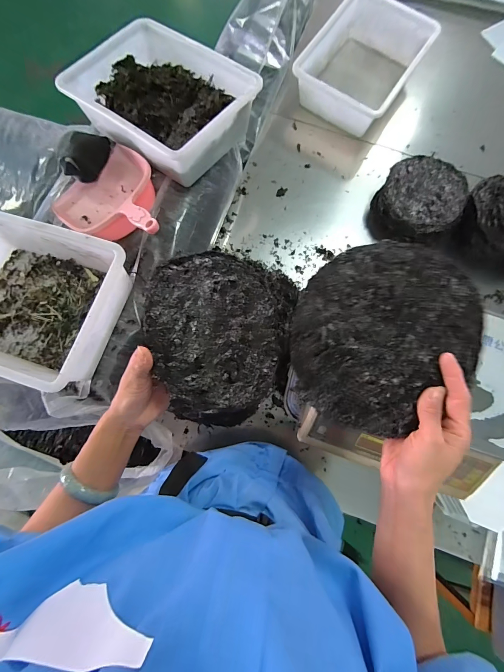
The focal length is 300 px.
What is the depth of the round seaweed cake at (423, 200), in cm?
80.9
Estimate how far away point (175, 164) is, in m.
0.614
